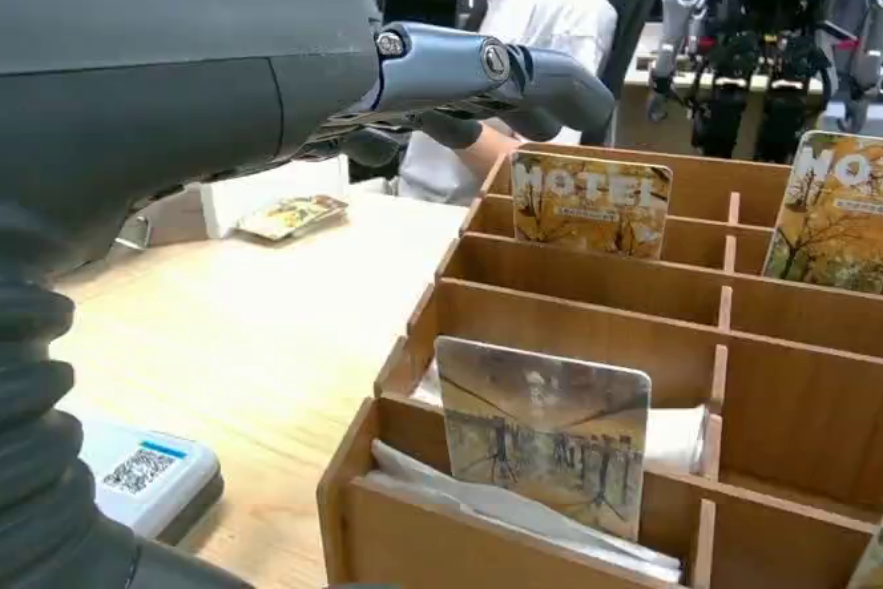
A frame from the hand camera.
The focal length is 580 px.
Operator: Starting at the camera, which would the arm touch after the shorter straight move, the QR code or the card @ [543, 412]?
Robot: the card
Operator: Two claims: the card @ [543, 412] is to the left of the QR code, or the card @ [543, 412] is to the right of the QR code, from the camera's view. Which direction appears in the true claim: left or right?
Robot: right
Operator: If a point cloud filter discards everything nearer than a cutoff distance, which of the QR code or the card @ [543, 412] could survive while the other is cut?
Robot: the QR code
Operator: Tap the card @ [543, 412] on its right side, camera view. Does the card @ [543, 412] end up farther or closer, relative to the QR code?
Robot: closer
